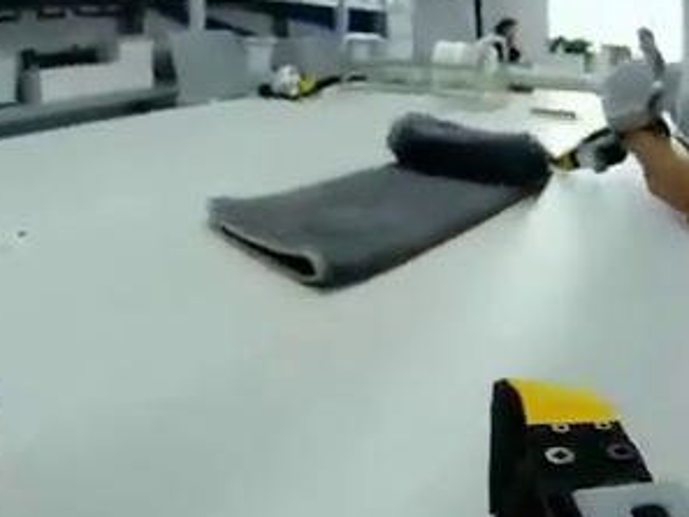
Comparing the surface at (x=583, y=181) with the surface at (x=251, y=112), the nearer to the camera is the surface at (x=583, y=181).
From the surface at (x=374, y=96) to the surface at (x=251, y=112) it is 440mm.
The actual distance between the surface at (x=583, y=181) and the surface at (x=247, y=497) is close to 549mm.
In this image, the depth of the surface at (x=564, y=223) is roughly 431mm.
The depth of the surface at (x=465, y=114) is 1070mm.
